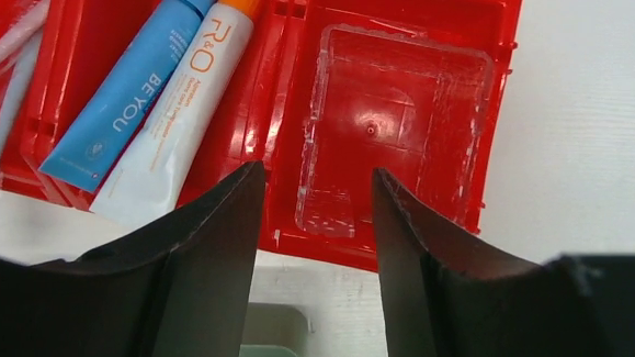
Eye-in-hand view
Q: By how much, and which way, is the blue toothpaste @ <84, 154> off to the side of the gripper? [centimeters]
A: left by 13.8
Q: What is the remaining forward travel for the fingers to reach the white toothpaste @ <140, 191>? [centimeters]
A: 5.1
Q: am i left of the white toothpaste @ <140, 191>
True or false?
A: False
